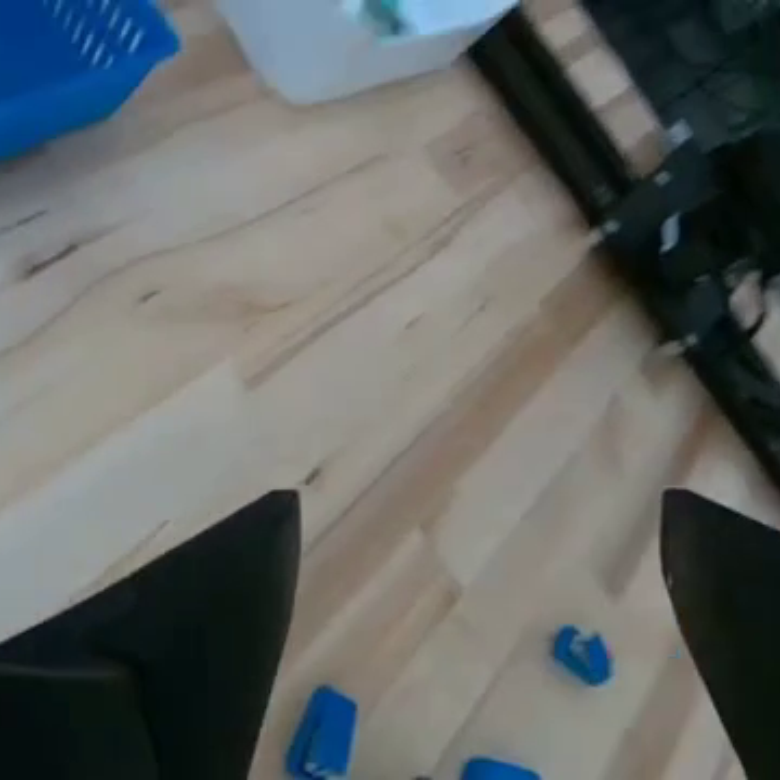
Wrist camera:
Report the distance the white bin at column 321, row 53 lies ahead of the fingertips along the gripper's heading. 32.7 cm
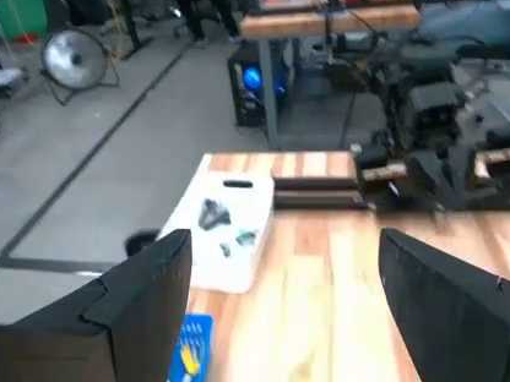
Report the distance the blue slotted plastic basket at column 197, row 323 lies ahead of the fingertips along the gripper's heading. 29.9 cm
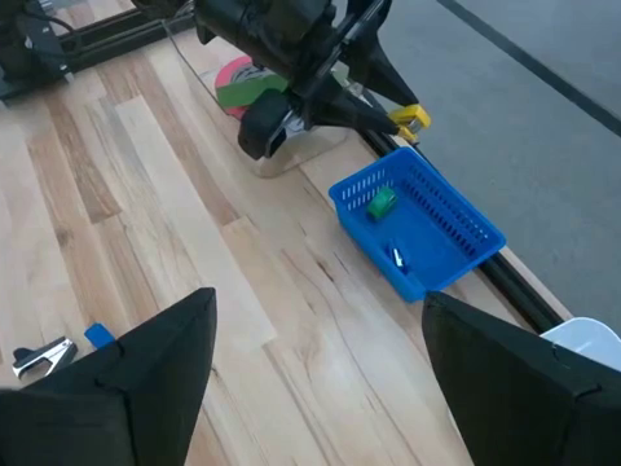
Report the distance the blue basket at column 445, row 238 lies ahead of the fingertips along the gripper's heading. 34.8 cm
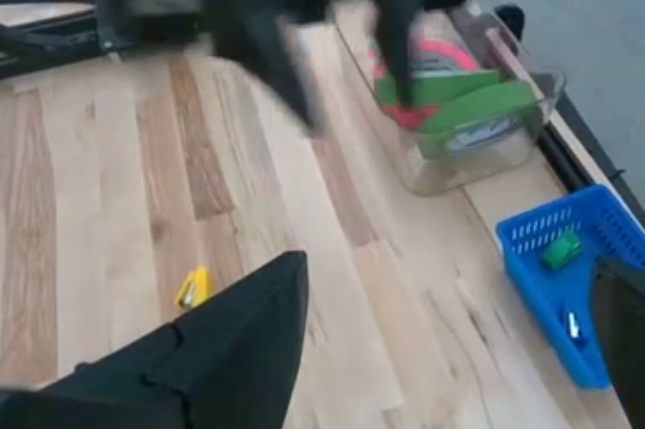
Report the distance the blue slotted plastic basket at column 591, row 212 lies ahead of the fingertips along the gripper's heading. 38.1 cm
